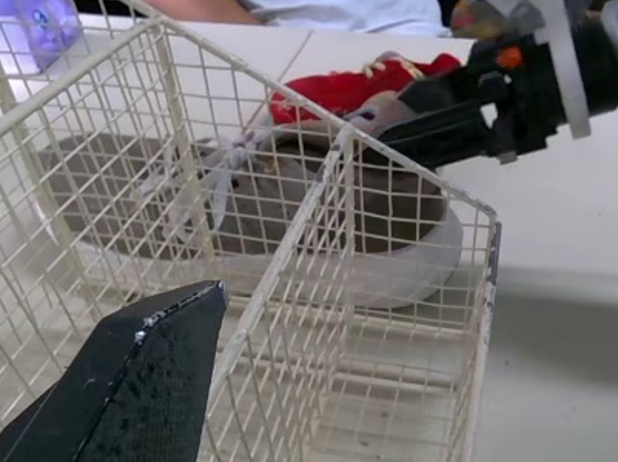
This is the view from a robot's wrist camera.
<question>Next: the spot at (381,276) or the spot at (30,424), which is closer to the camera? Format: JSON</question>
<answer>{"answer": "spot at (30,424)"}</answer>
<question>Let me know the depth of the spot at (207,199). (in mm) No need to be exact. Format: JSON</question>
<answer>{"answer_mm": 312}</answer>
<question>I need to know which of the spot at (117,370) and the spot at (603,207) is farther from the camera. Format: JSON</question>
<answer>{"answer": "spot at (603,207)"}</answer>
